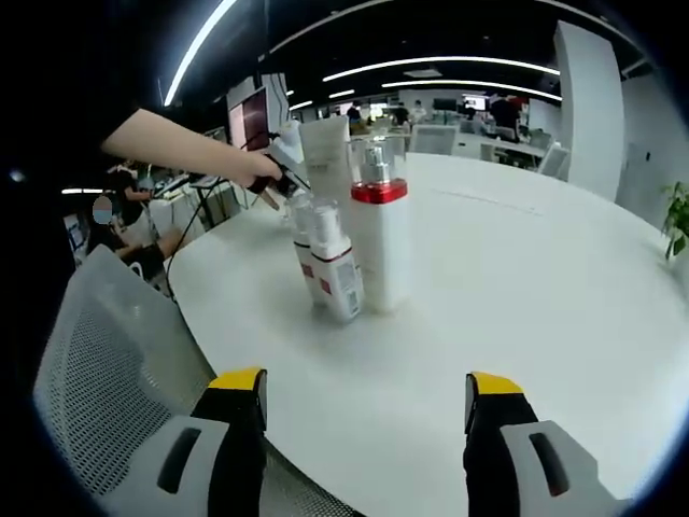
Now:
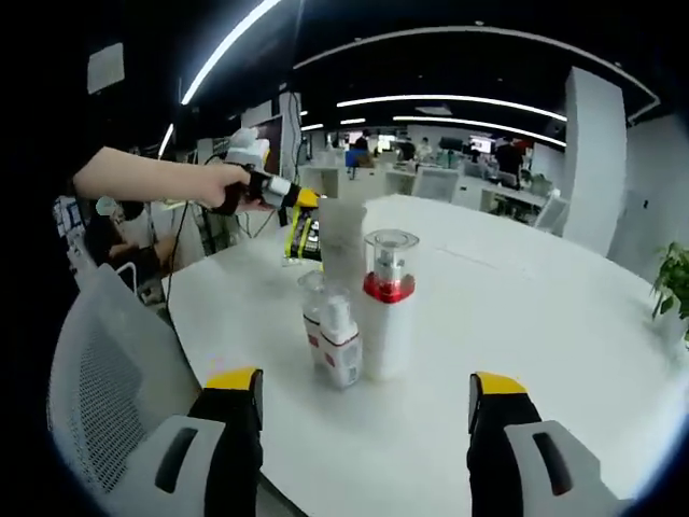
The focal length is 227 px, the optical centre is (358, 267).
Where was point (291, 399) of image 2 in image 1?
[290, 343]
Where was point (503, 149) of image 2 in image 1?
[497, 104]
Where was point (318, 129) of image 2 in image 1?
[307, 107]
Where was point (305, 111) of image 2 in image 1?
[291, 91]
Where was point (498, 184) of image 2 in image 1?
[497, 139]
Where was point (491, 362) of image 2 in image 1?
[508, 288]
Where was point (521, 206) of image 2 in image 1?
[522, 158]
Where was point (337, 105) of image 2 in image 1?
[323, 79]
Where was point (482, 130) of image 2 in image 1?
[475, 89]
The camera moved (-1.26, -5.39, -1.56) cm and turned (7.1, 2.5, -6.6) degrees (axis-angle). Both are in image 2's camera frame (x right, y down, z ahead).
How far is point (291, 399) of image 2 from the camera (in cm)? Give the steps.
Match in image 1: (290, 343)
Lens distortion: too large to triangulate
Depth ≈ 21.6 cm
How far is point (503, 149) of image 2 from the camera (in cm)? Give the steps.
Match in image 1: (497, 104)
Lens distortion: too large to triangulate
Depth ≈ 328.7 cm
